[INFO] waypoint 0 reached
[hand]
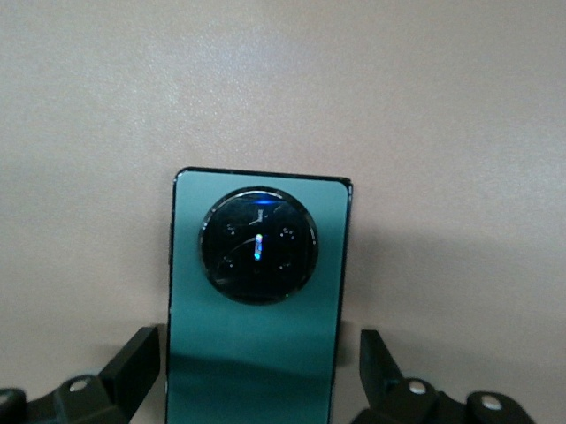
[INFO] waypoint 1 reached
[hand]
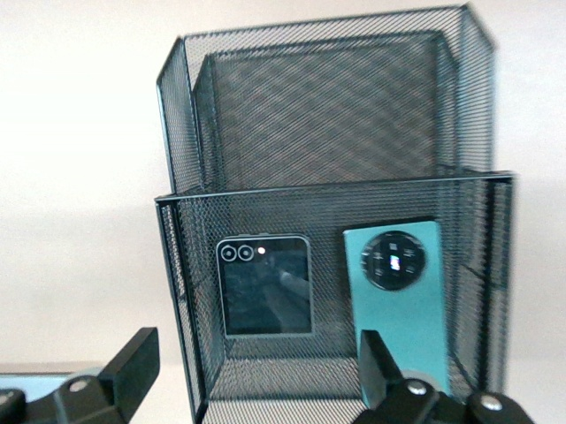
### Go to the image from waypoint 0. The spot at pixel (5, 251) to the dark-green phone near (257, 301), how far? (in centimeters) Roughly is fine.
I'd say 11 cm.

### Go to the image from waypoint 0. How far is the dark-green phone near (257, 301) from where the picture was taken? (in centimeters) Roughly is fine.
The depth is 13 cm.

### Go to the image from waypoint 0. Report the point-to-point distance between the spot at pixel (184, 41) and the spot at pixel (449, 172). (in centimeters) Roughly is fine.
Just about 12 cm.

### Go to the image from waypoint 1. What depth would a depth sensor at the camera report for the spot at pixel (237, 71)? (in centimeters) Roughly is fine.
37 cm.

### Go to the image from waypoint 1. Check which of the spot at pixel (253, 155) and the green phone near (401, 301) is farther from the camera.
The spot at pixel (253, 155) sits farther back.

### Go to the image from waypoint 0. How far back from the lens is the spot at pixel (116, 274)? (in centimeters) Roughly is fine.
Roughly 15 cm from the viewpoint.

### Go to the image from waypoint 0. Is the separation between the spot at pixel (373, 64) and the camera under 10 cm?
no

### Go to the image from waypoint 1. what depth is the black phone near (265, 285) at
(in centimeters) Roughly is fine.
About 27 cm.

